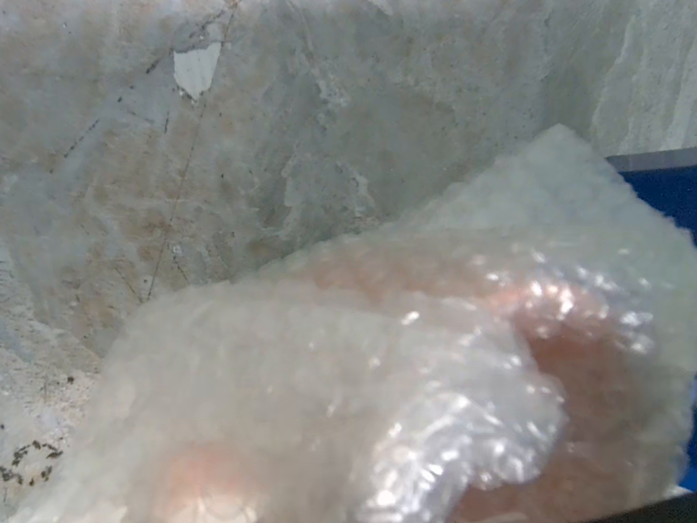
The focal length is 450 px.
Question: How far does the camera sit from the spot at column 35, row 261? Use millimetres. Digits only.
Answer: 126

Question: Of the spot at column 221, row 168 and the spot at column 451, row 41, which is a longer way from the camera?
Answer: spot at column 451, row 41

Question: How far off is the spot at column 145, row 181 from whoever took this picture? Use millimetres. Digits only.
Answer: 146

Question: Tell me how far it is between the spot at column 68, row 276 and the spot at column 116, row 38. Use millimetres. Digits only.
Answer: 74

